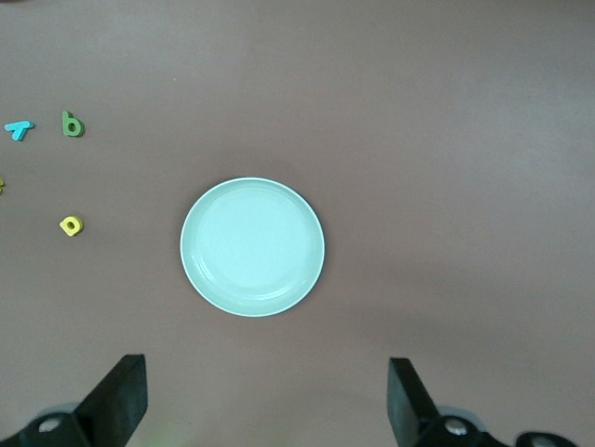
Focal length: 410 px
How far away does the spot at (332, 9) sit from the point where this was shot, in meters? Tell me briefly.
0.52 m.
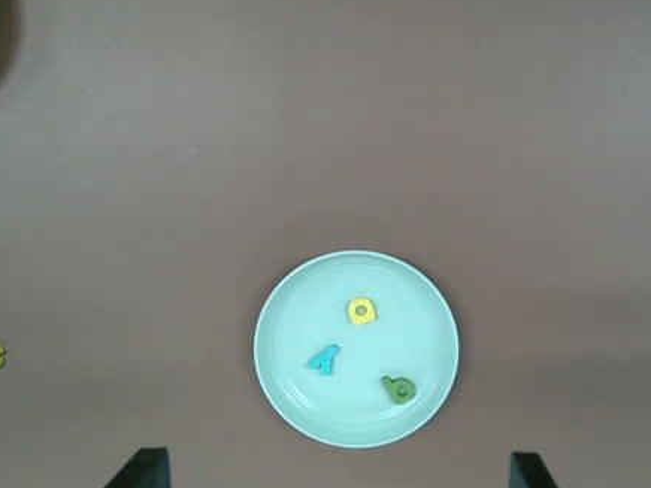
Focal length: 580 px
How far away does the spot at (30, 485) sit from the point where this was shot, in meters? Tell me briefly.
0.64 m.
